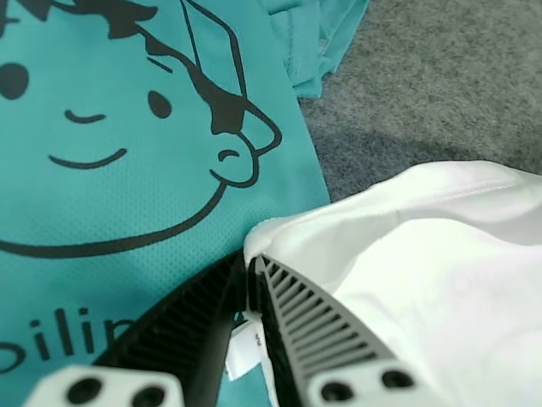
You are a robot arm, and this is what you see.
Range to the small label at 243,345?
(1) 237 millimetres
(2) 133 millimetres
(2)
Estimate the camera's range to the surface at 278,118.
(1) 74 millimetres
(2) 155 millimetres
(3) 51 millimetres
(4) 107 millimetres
(2)
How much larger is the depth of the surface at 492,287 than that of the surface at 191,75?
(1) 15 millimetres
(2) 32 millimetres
(2)
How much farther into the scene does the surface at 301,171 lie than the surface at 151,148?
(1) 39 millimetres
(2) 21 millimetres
(1)
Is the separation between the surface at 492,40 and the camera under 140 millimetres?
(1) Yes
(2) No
(2)
